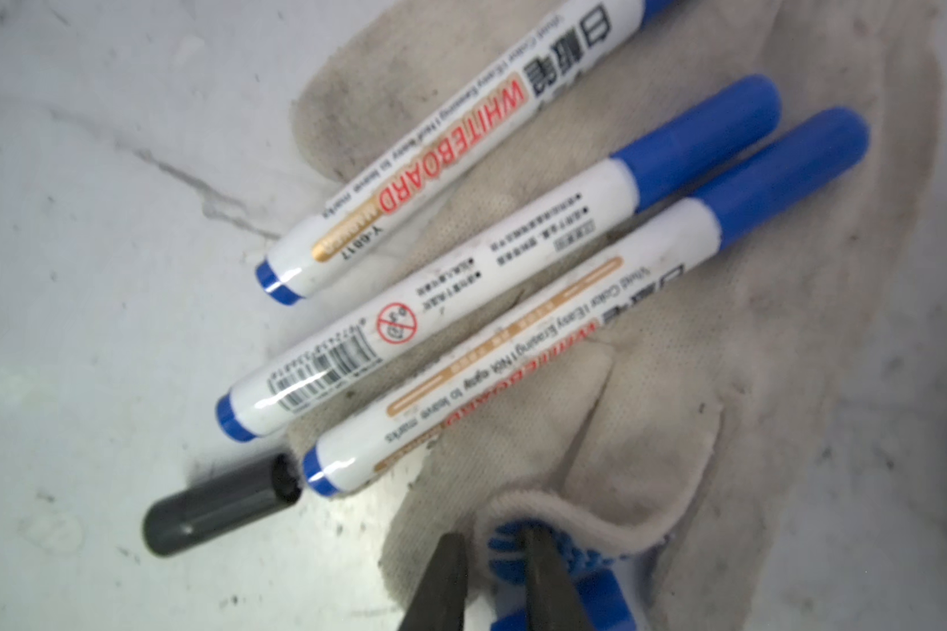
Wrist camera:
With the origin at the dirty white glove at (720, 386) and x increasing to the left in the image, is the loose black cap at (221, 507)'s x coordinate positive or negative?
positive
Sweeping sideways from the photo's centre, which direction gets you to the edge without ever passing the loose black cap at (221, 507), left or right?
right
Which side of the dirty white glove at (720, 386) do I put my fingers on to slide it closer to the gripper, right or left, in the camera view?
right
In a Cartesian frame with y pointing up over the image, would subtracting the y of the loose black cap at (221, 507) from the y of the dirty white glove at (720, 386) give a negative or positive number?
positive
